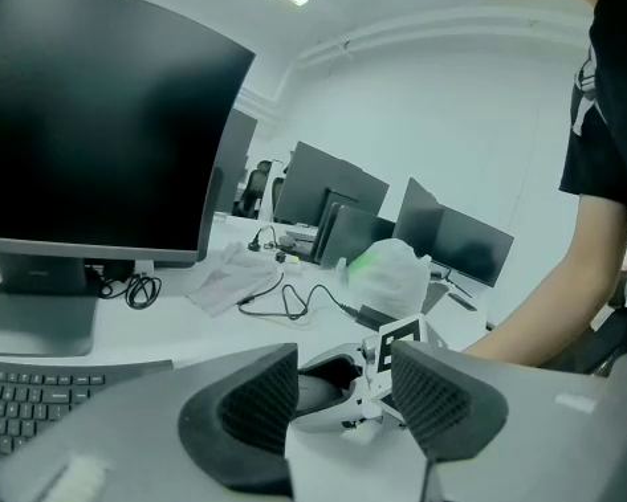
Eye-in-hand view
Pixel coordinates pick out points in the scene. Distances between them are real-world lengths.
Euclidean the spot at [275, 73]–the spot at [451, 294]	134 in
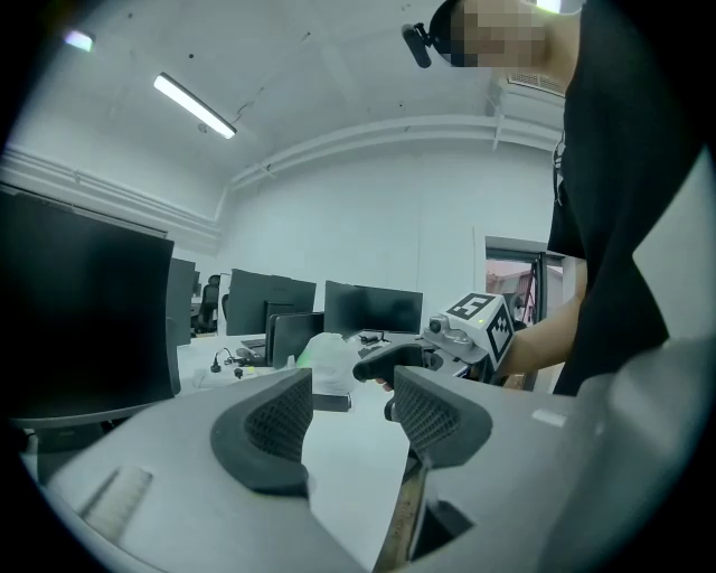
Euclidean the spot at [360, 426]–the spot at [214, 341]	38 in
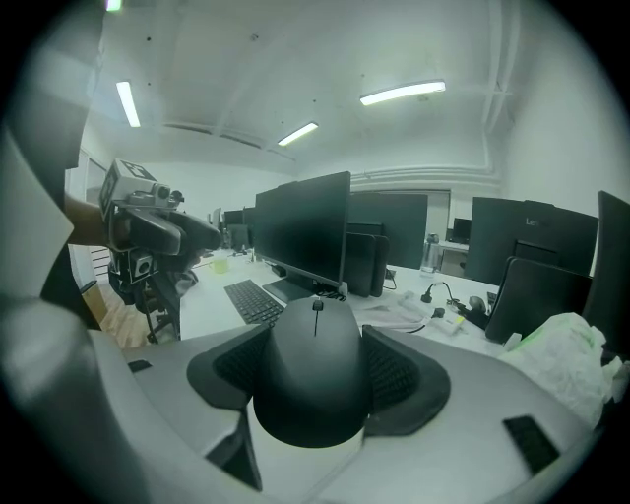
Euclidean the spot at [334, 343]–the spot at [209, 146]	185 in
